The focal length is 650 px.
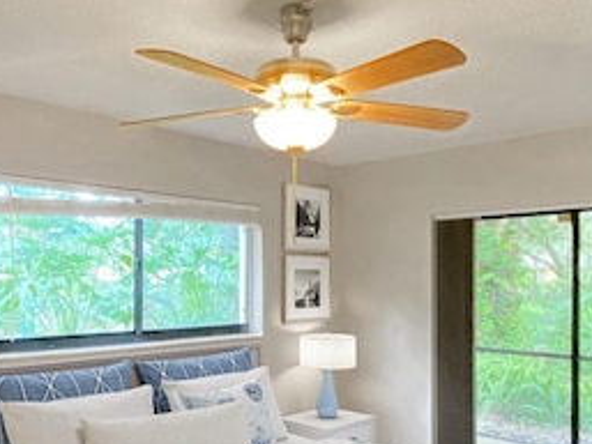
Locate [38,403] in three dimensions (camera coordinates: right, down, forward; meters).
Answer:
(-1.14, 0.82, 2.78)

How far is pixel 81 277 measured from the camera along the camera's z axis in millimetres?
3494

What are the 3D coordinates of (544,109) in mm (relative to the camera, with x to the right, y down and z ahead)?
(1296, -566, 3509)

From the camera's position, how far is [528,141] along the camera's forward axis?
4101 mm

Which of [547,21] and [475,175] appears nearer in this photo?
[547,21]

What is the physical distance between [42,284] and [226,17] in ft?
5.98

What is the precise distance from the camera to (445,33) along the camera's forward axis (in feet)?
8.08

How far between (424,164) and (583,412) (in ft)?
6.25

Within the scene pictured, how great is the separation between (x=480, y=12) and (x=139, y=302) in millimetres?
2388

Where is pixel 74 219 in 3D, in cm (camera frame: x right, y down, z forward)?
(-119, 0, 348)

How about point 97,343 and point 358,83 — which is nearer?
point 358,83

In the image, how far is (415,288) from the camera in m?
4.54

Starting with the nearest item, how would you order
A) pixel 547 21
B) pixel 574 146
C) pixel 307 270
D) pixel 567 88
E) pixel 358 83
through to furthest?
1. pixel 358 83
2. pixel 547 21
3. pixel 567 88
4. pixel 574 146
5. pixel 307 270

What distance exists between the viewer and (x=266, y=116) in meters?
2.08

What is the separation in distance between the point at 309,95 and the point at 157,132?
6.39 feet

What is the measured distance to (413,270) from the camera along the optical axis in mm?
4563

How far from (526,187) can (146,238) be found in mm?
2335

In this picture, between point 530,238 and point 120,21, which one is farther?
point 530,238

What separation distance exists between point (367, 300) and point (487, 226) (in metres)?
1.01

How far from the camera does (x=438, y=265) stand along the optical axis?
178 inches

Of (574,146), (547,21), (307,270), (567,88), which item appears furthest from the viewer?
(307,270)

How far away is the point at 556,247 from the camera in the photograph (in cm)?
412

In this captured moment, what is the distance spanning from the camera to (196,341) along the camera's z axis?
389 cm
